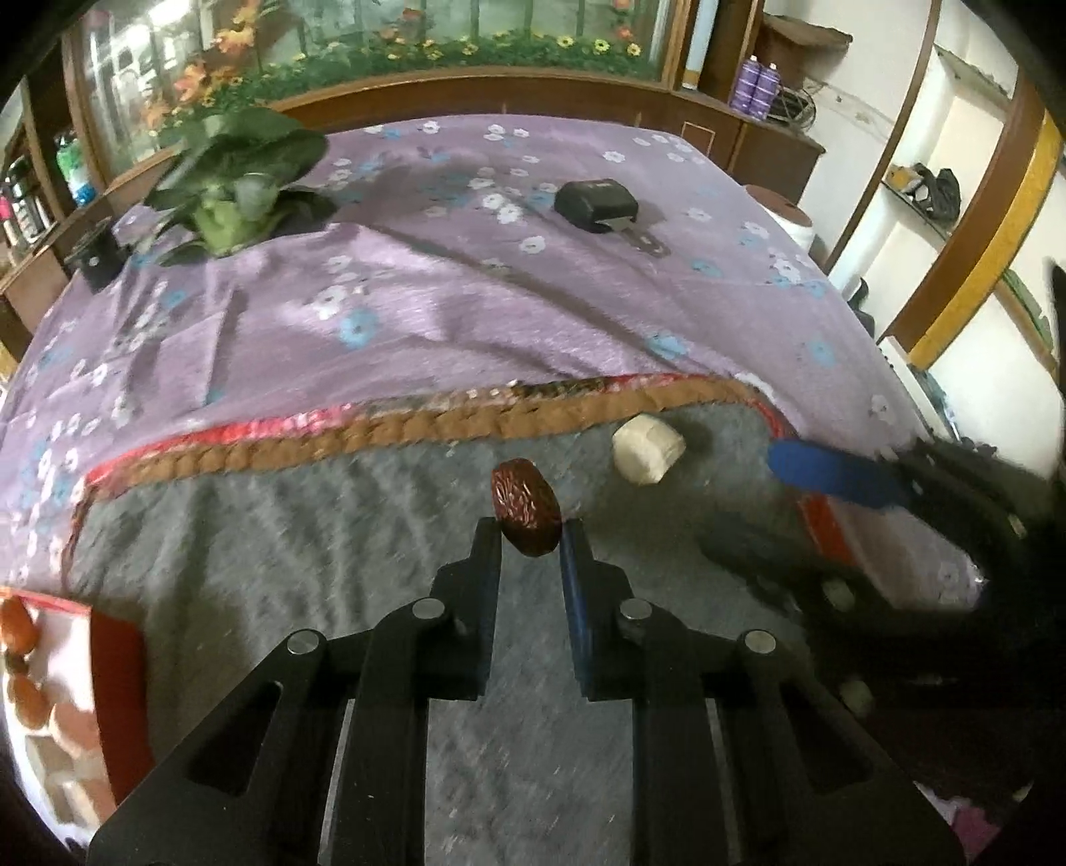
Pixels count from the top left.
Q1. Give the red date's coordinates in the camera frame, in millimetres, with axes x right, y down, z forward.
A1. (-1, 20, 117)

